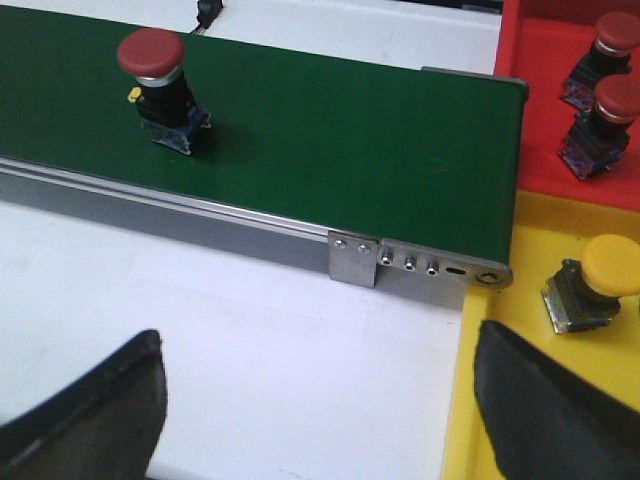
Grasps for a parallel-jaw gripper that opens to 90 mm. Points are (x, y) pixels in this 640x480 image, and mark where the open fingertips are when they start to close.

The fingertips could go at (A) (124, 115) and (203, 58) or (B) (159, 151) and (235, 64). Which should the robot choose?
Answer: A

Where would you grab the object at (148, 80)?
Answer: [[118, 100], [209, 69]]

